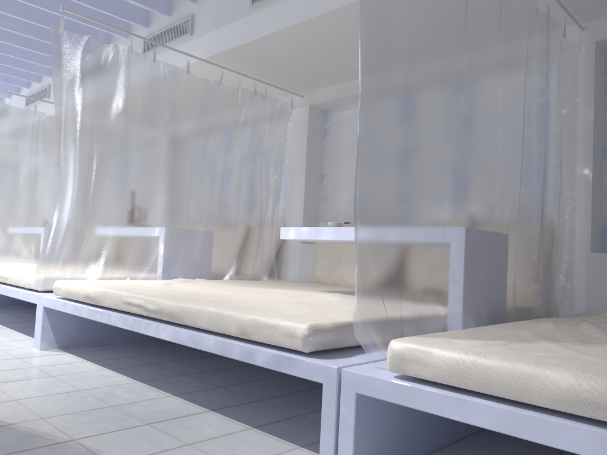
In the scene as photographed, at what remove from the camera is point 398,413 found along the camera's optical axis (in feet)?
5.07

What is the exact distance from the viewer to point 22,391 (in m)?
2.11

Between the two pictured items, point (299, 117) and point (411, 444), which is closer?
point (411, 444)

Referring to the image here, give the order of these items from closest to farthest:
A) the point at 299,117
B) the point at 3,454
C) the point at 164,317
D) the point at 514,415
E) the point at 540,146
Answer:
the point at 514,415 → the point at 3,454 → the point at 164,317 → the point at 540,146 → the point at 299,117

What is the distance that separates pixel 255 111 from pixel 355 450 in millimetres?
3158

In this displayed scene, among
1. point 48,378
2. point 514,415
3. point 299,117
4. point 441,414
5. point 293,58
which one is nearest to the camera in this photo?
point 514,415

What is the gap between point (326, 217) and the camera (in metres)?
4.49

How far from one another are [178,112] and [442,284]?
2380 millimetres

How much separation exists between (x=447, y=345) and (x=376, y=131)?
0.66m

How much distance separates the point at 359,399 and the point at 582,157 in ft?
7.37

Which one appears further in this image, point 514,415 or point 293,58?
point 293,58

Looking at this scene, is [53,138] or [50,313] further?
[53,138]

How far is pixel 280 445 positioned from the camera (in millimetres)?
1658

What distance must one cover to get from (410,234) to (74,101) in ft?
7.66

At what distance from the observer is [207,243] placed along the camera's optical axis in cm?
380

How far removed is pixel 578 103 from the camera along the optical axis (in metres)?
2.91

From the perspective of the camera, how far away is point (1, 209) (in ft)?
15.8

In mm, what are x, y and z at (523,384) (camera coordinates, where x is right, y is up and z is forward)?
(464, -330, 1107)

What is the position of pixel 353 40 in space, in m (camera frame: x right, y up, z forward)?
(0.32, 1.20, 3.38)

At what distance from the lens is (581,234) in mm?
2915

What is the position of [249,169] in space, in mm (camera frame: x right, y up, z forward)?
(-415, 452, 4071)

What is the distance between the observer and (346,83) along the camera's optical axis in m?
4.19

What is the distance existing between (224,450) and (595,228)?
240 centimetres
